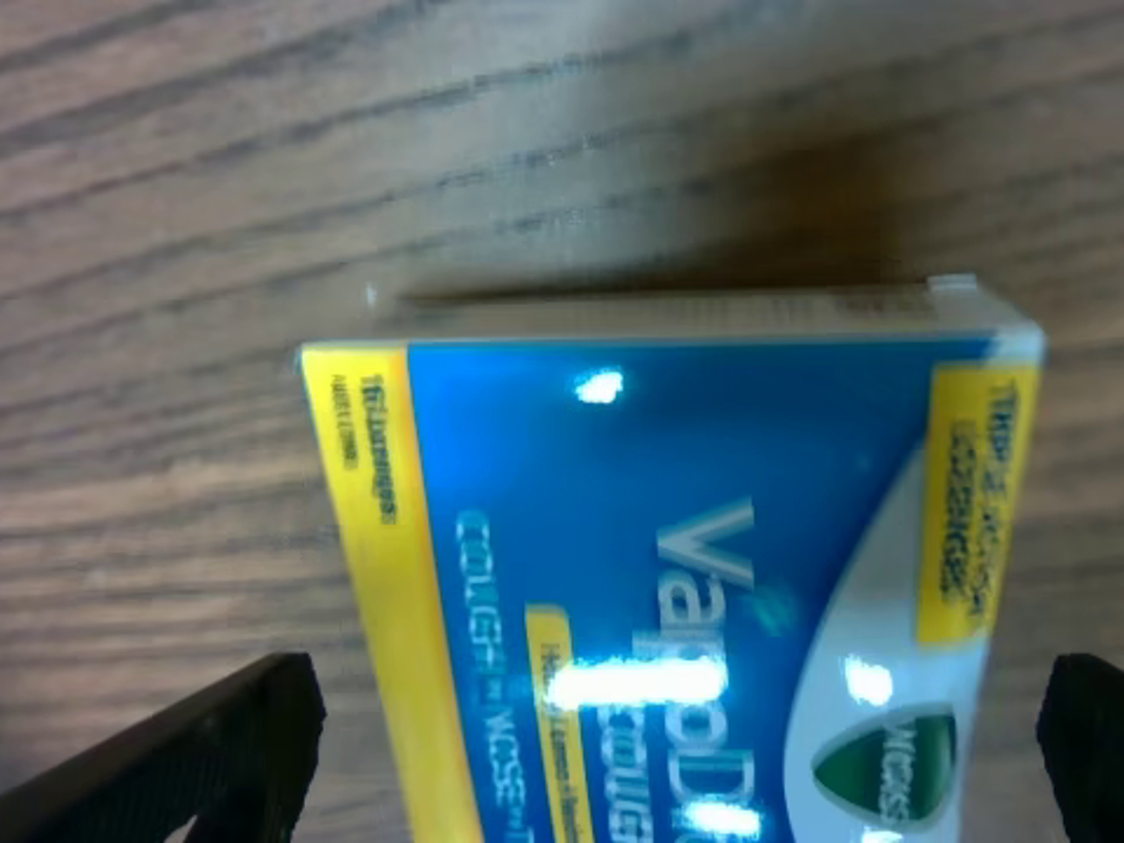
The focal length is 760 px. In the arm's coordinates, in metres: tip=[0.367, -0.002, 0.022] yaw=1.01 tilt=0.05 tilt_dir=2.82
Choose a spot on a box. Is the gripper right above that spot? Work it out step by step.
Box: pixel (673, 490)
Going straight down, the gripper lands at: (668, 696)
Error right in the picture ≈ 0.000 m
Error up in the picture ≈ 0.028 m
Picture right, in the arm's axes = (cos(yaw), sin(yaw)) = (cos(1.01), sin(1.01)) = (0.532, 0.847)
Picture up, in the arm's axes = (-sin(yaw), cos(yaw)) = (-0.847, 0.532)
Move = error right × picture right + error up × picture up = 0.000 × (0.532, 0.847) + 0.028 × (-0.847, 0.532) = (-0.024, 0.015) m
Target = tip + move = (0.367, -0.002) + (-0.024, 0.015) = (0.343, 0.013) m
Distance to move = √((-0.024)² + 0.015²) = 0.028 m
Lined up (within 0.02 m)? 0.028 ≥ 0.02, so no
